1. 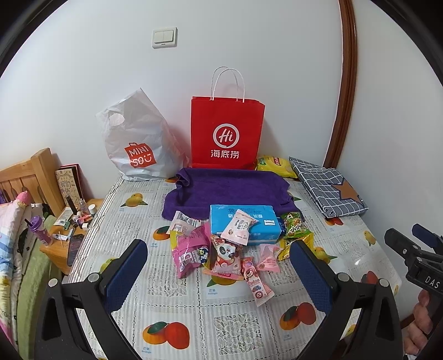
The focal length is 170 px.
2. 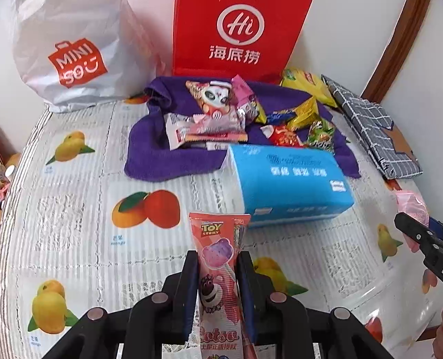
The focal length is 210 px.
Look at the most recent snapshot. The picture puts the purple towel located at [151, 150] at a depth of twenty-five centimetres.
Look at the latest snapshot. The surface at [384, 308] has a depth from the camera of twenty centimetres.
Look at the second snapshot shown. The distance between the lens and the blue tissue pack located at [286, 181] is twenty-two centimetres.
